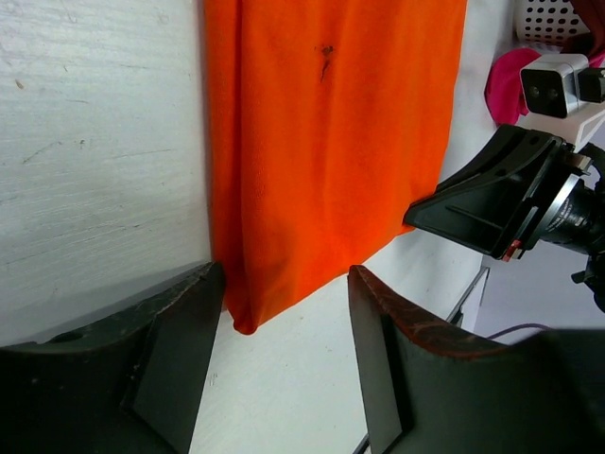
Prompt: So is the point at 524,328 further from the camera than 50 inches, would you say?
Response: nope

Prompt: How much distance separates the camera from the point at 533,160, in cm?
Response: 27.8 centimeters or so.

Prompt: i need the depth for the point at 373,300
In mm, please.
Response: Around 102 millimeters.

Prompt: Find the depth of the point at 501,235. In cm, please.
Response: The camera is 29.3 centimeters from the point at 501,235.

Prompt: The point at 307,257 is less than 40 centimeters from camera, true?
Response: yep

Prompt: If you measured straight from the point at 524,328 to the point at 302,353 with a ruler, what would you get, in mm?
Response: Straight line: 723 millimeters.

